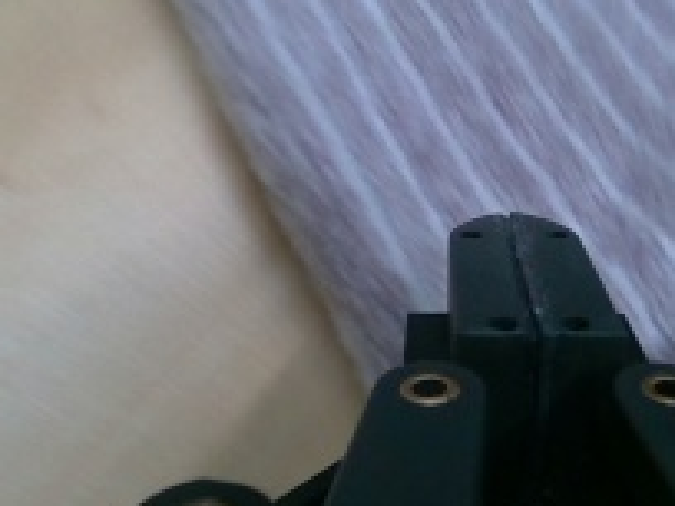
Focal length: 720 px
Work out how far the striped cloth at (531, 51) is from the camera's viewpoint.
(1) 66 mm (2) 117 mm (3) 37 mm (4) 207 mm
(4)
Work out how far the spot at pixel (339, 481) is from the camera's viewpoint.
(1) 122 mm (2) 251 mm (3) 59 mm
(3)
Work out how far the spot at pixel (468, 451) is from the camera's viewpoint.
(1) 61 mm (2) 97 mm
(1)
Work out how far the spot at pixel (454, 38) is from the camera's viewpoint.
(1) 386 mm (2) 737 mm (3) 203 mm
(3)
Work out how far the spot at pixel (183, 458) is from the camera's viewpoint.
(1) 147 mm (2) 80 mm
(1)
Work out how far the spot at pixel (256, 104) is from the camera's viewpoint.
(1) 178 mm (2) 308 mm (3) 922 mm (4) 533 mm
(1)
